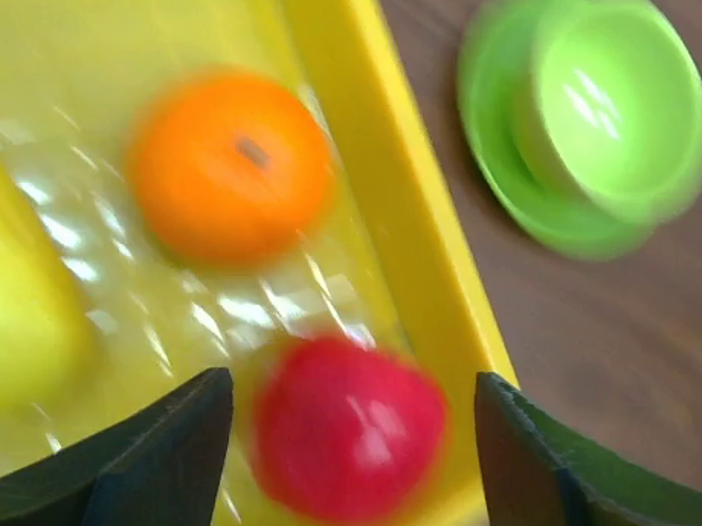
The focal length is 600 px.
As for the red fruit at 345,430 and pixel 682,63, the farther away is pixel 682,63.
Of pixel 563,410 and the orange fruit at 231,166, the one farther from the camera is pixel 563,410.
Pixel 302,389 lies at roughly 21.7 centimeters from the camera.
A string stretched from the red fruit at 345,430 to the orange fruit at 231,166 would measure 10.1 centimeters.
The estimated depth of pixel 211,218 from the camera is 22.0 centimeters.
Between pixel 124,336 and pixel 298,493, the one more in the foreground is pixel 298,493.
